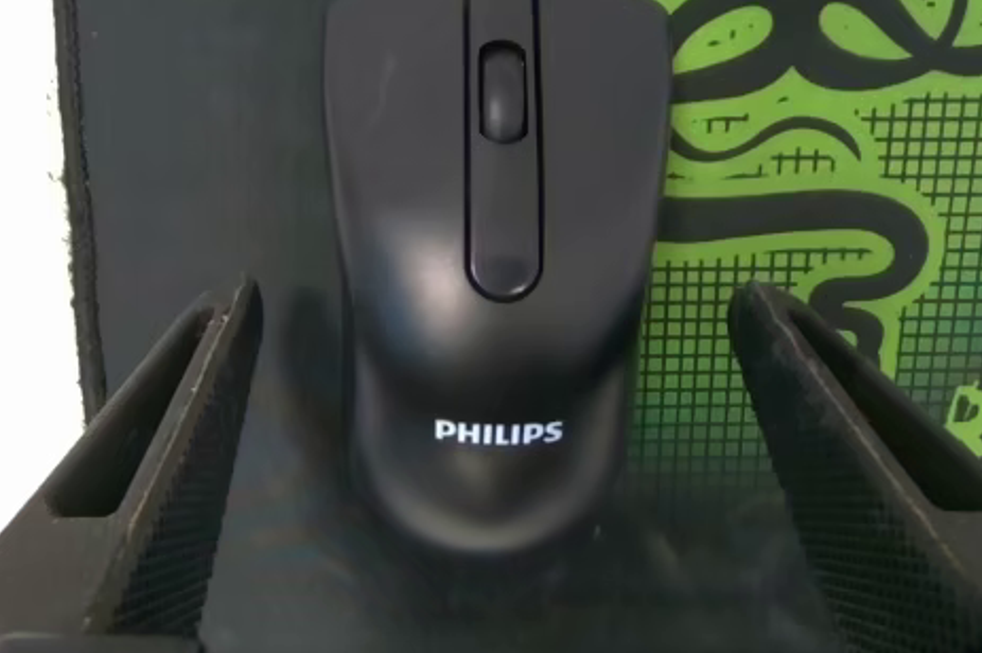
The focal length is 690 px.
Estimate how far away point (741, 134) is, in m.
0.135
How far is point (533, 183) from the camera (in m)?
0.106
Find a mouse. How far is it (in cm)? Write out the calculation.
Pixel: (499, 60)
Edges: (340, 259), (650, 259)
Span in the image = 650 - 340 = 310 px
Actual span ≈ 5.1 cm
Distance = focal length · actual span / span in the image = 690 · 5.1 / 310 = 11.4 cm
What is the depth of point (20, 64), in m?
0.132
